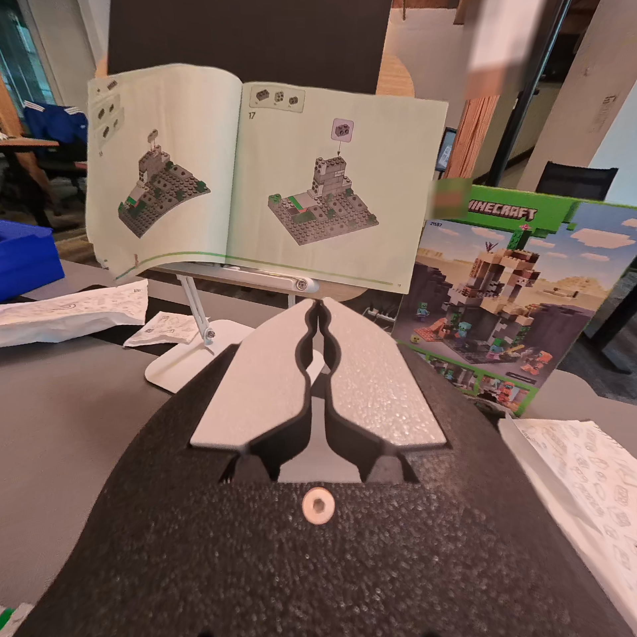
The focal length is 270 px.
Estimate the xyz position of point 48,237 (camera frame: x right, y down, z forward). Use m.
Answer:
(-0.536, -0.161, 0.531)

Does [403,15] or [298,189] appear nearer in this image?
[298,189]

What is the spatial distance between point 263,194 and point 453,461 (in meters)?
0.278

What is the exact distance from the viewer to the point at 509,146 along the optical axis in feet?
3.397

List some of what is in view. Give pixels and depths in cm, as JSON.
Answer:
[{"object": "blue bin", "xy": [24, 255], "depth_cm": 50.0}, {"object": "white stand", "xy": [203, 348], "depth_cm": 42.6}]

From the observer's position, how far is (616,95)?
3.063m

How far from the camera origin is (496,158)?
108.4 centimetres

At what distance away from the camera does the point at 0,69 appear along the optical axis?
3.871m

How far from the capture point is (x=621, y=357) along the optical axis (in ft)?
5.779

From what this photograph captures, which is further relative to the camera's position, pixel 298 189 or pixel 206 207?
pixel 298 189

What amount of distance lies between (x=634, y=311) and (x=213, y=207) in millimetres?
2458

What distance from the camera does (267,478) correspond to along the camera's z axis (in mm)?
57

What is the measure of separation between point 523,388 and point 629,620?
198mm

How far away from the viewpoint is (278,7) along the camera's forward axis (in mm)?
252

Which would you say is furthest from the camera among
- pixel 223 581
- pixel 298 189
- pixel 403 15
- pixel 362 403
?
pixel 403 15

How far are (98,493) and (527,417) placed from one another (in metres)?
0.512

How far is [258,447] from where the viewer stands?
0.211ft

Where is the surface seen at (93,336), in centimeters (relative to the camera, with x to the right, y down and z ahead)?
(-36.5, 3.0, 43.2)
